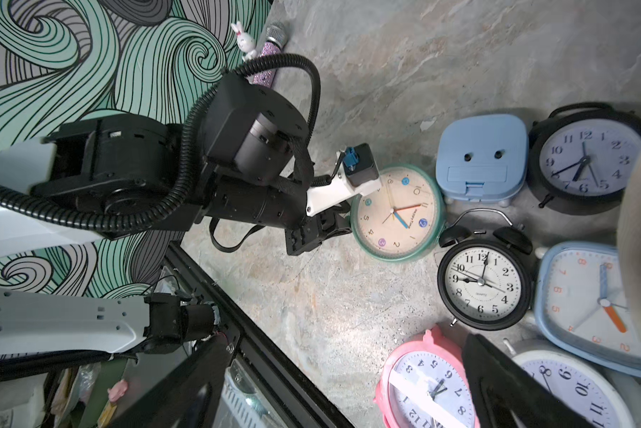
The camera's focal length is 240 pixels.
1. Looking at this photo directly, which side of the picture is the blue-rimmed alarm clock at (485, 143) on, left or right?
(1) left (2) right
(2) right
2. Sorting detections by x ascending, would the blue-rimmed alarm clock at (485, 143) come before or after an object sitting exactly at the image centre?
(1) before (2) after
(2) after
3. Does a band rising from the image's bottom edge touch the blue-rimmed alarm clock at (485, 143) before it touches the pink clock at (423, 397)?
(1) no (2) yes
(1) no
